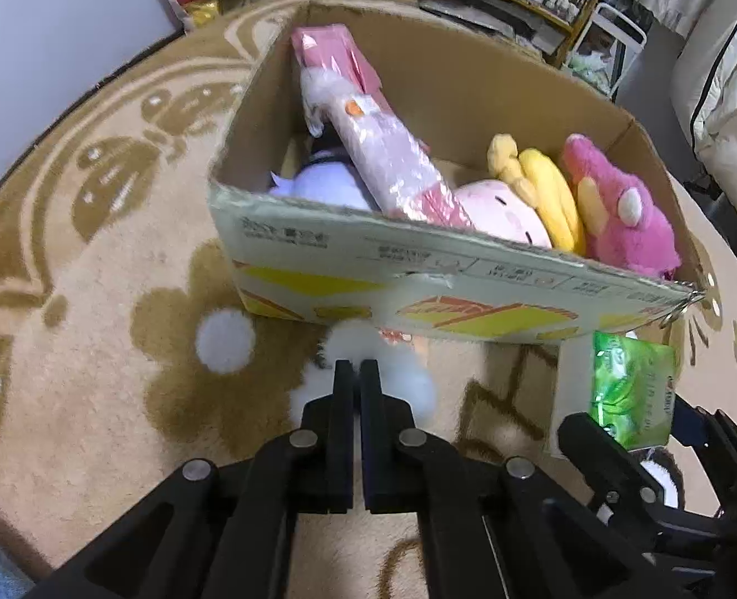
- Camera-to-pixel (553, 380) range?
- 8.2 in
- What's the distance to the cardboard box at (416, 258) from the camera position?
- 4.0 in
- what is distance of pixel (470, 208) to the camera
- 6.7 in
